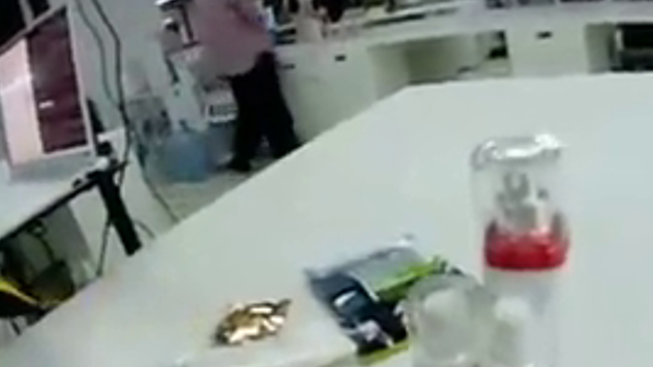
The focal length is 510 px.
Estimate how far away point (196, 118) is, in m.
3.660
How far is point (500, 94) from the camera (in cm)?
96.8
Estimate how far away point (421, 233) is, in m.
0.518
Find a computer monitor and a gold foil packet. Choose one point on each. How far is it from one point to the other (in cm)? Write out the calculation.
Computer monitor: at (45, 108), depth ≈ 69.7 cm
Gold foil packet: at (258, 319), depth ≈ 45.9 cm
Gap in the image plane ≈ 47.5 cm
Depth gap = 69.7 − 45.9 = 23.8 cm
Straight-line distance = √(gap in the image plane² + depth gap²) = √(47.5² + 23.8²) = 53.1 cm
